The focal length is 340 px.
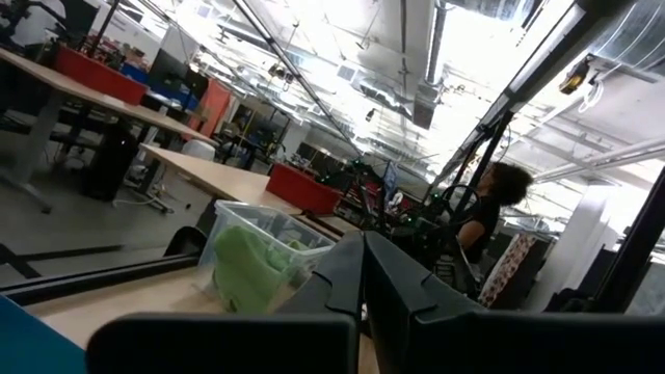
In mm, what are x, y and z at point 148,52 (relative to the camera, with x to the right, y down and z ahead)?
(-2471, -1822, 4417)

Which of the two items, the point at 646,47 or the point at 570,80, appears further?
the point at 570,80

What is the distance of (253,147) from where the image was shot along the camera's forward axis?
545.4cm

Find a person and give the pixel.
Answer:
(488, 208)

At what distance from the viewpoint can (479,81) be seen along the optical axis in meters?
4.43

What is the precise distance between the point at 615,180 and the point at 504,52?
8.603 ft

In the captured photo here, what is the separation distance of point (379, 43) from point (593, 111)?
9.248ft

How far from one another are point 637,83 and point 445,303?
4.25 m

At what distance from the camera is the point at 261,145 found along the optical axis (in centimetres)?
551.8

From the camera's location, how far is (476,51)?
3.84 metres

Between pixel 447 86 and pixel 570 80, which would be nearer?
pixel 570 80

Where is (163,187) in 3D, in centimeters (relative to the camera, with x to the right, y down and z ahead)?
(-201.2, -2.9, 394.3)

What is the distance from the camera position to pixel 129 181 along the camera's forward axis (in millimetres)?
3728

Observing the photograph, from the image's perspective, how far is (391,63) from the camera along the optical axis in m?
5.13

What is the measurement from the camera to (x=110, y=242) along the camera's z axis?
2.47m

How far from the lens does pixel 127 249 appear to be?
2469 mm

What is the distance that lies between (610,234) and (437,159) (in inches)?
98.21

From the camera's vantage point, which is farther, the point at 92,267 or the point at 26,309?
the point at 92,267
